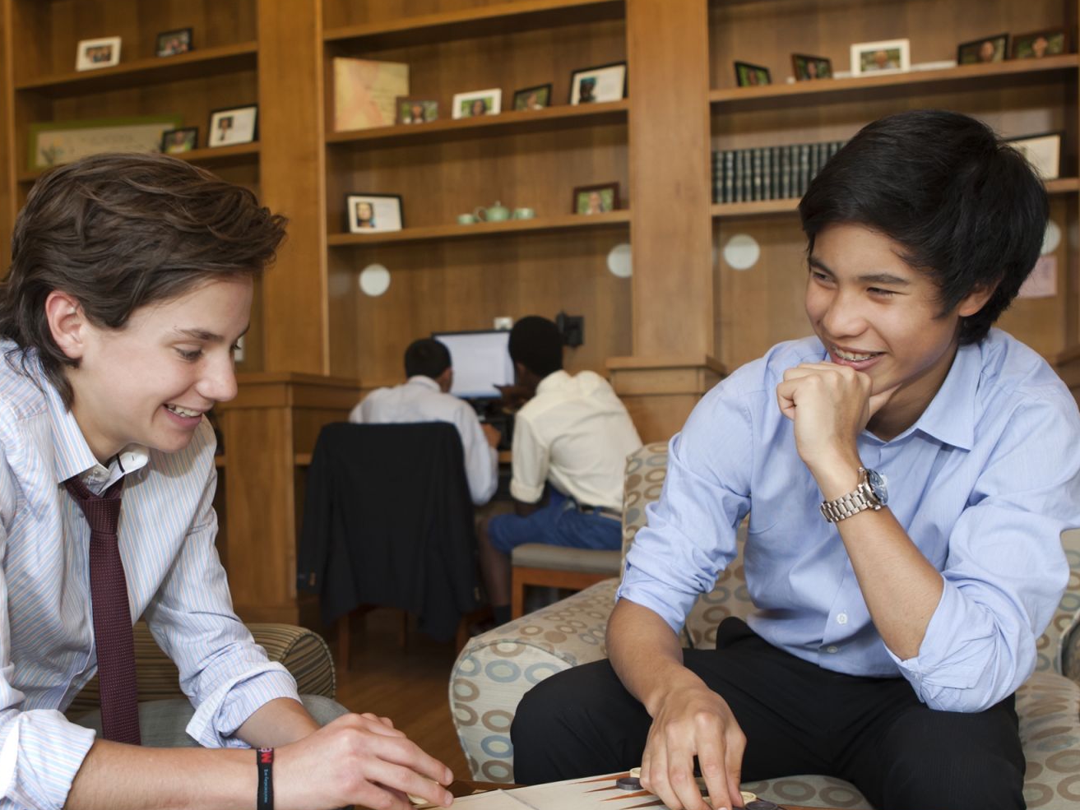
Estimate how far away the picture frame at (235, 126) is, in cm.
514.5
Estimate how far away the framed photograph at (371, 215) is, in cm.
495.7
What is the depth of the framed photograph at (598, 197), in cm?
471.5
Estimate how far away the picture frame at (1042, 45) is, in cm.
412.5
